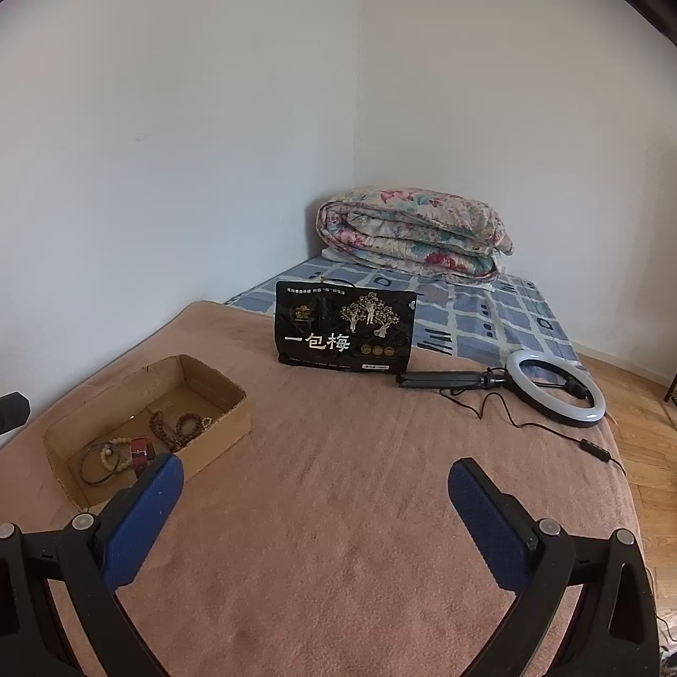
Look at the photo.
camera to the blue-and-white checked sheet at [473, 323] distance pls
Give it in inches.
The depth is 31.7 inches.
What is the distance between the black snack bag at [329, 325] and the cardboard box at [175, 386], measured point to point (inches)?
It's about 10.9 inches.
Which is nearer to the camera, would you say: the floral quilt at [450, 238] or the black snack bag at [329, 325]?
The black snack bag is nearer the lens.
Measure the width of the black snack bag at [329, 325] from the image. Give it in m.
roughly 0.145 meters
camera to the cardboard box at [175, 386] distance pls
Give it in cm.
That's 48.7 centimeters.
